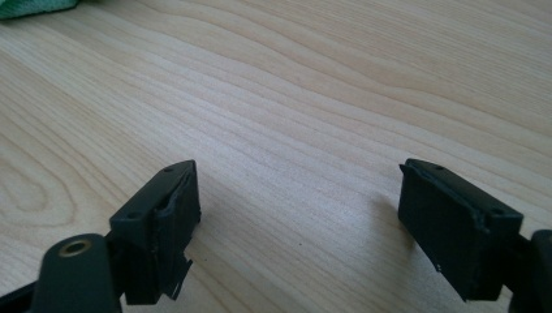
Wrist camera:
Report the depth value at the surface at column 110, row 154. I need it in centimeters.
11.8 centimeters
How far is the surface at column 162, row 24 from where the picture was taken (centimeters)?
15.9 centimeters
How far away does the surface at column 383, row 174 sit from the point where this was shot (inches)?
4.5 inches
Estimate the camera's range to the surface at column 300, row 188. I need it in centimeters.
11.1 centimeters
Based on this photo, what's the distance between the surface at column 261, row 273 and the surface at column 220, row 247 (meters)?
0.017 meters
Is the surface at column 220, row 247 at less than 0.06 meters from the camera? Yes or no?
No
